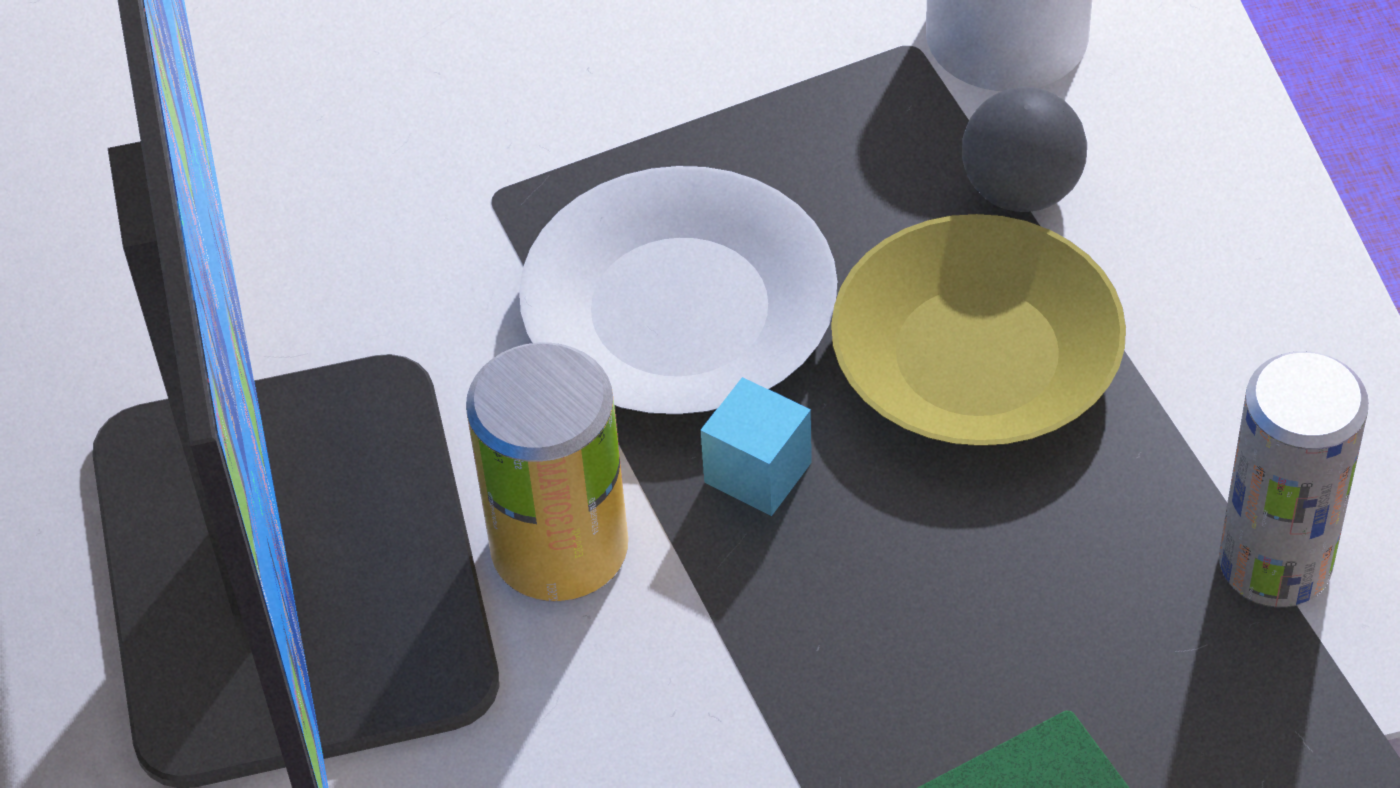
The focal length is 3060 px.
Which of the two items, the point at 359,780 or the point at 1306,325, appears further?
the point at 1306,325

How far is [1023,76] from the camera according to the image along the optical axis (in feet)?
5.315

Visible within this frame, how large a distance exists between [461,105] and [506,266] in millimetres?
116

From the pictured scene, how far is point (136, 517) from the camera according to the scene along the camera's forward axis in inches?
58.00

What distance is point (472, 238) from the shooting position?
5.194ft

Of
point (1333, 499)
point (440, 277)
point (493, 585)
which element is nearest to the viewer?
point (1333, 499)

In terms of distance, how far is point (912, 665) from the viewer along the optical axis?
141.6 centimetres

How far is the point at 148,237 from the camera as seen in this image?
48.19 inches

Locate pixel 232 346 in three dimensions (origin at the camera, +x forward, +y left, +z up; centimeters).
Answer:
(120.8, 18.4, 1.9)

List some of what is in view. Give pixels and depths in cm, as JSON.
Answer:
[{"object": "monitor", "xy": [331, 485], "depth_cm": 148.0}, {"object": "plate", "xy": [978, 329], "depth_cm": 152.7}]

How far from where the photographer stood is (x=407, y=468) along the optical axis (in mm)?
1484

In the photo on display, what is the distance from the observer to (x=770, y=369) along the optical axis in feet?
4.931

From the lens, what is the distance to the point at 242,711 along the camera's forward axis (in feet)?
4.609

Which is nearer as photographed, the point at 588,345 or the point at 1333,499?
the point at 1333,499

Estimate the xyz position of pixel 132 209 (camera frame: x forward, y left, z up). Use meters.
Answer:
(1.233, 0.229, 0.074)

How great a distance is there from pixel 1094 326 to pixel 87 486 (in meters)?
0.501

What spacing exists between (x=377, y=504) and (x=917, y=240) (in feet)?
0.995

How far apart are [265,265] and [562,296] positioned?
16.0 cm
